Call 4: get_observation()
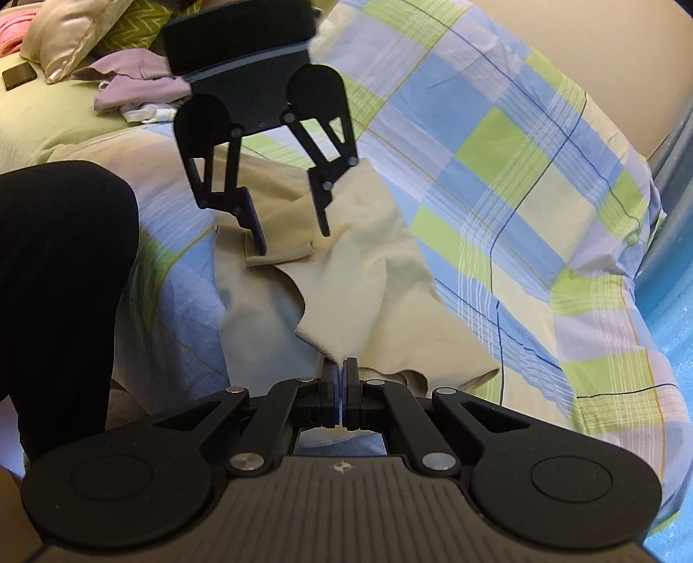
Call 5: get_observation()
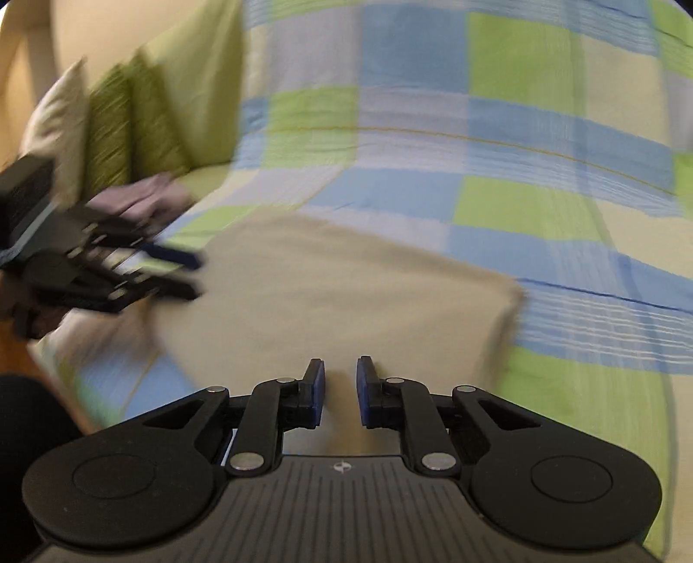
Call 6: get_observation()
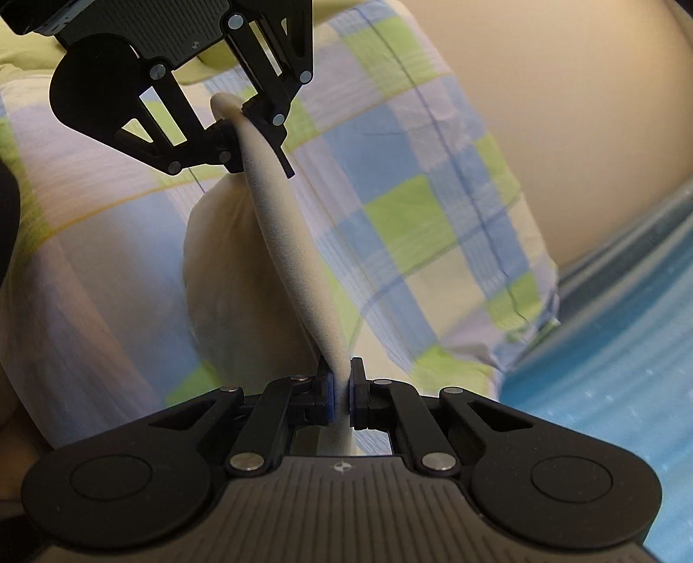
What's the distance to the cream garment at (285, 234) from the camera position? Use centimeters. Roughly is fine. Maybe 11 centimetres.
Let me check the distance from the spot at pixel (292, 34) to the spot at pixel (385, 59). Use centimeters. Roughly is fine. They're about 55 centimetres apart.
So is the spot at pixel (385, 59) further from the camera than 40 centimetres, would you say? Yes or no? yes
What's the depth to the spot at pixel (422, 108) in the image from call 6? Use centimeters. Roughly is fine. Close to 57 centimetres.
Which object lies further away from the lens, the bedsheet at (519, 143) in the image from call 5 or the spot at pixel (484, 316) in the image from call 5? The bedsheet at (519, 143) in the image from call 5 sits farther back.
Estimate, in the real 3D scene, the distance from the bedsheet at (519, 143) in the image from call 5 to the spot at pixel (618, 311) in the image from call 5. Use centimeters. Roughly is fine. Around 31 centimetres, point to point.
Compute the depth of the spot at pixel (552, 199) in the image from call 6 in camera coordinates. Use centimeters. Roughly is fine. That's 90 centimetres.
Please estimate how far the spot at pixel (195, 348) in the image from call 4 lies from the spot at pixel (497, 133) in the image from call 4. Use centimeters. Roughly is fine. My estimate is 65 centimetres.
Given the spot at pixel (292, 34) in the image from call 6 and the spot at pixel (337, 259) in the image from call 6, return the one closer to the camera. The nearer one is the spot at pixel (292, 34) in the image from call 6.
